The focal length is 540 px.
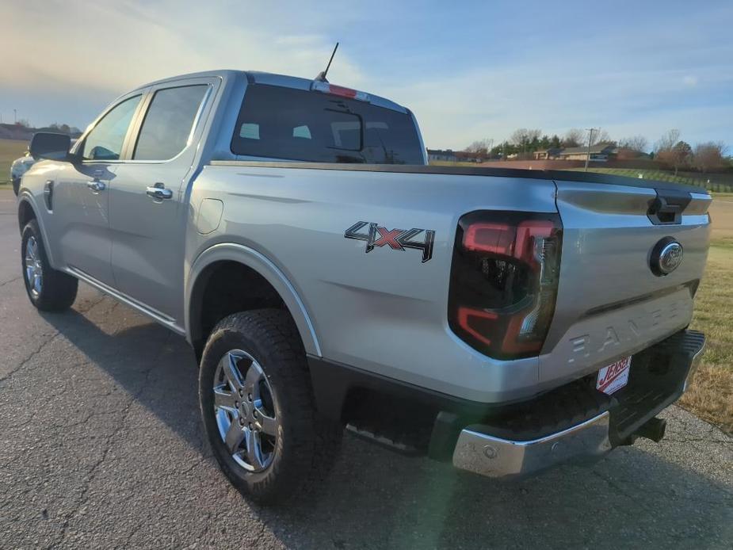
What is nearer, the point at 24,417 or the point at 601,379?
the point at 601,379

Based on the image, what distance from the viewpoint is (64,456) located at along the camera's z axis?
8.89 feet

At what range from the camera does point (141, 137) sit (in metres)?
3.54

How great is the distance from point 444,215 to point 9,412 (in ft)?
9.46

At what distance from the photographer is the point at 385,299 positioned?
5.90 ft

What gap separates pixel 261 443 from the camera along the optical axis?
2.42 meters

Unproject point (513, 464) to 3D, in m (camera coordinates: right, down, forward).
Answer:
(0.45, 0.58, 1.65)

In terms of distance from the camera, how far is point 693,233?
2.33 meters

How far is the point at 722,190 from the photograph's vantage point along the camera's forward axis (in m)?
74.1

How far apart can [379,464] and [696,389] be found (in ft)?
8.07

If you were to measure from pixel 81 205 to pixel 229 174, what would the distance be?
195cm

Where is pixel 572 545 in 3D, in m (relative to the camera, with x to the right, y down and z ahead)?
(0.86, 1.13, 2.27)

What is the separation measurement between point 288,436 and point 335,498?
0.57 metres

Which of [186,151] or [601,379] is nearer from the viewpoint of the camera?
[601,379]

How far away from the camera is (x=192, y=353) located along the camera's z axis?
4.23 m

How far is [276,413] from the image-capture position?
2.18 m

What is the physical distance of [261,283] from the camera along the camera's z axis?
2.69m

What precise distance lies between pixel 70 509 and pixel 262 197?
157 cm

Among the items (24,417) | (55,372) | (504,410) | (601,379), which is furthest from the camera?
(55,372)

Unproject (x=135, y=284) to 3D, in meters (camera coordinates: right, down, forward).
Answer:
(-1.45, 0.06, 3.39)

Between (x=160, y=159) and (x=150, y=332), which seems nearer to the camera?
(x=160, y=159)

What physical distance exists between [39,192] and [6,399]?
207 cm

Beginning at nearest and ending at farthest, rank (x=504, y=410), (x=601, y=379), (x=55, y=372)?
(x=504, y=410)
(x=601, y=379)
(x=55, y=372)
